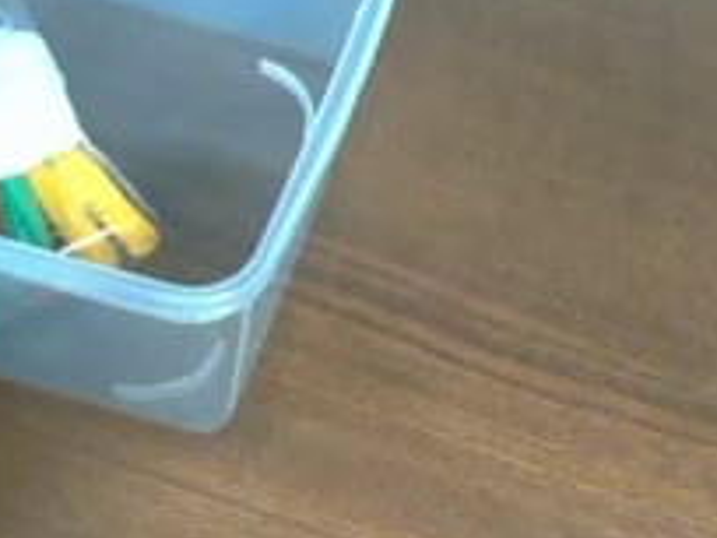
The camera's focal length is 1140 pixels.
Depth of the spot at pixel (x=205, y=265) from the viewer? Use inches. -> 15.5 inches or so.
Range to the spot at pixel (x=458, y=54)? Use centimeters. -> Estimated at 46.2 centimeters.
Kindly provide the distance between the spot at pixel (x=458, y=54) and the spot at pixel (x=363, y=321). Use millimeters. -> 132 millimeters
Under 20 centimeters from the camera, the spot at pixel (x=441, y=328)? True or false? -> false
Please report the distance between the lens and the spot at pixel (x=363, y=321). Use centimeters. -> Around 39.0 centimeters.
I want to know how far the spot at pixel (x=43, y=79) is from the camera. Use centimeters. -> 38.3 centimeters from the camera.
